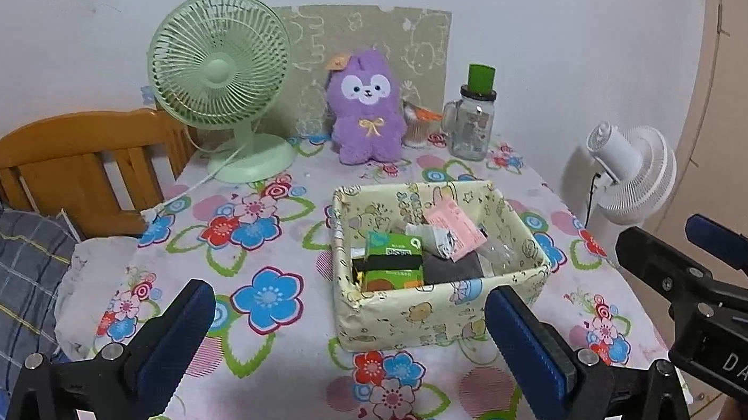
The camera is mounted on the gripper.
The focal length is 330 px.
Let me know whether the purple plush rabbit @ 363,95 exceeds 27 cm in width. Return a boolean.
False
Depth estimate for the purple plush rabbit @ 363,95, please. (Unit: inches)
The camera sees the purple plush rabbit @ 363,95 at a depth of 22.8 in.
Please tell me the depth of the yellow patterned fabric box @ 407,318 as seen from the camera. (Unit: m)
Relative to the camera, the yellow patterned fabric box @ 407,318 sits at a depth of 0.248 m.
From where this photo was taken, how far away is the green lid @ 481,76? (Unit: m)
From the lens, the green lid @ 481,76 is about 0.542 m away.
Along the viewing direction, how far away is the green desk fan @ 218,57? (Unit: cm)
The range from the camera to the green desk fan @ 218,57 is 39.5 cm.
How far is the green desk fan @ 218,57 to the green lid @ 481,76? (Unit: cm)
The distance from the green desk fan @ 218,57 to the green lid @ 481,76 is 44.8 cm.
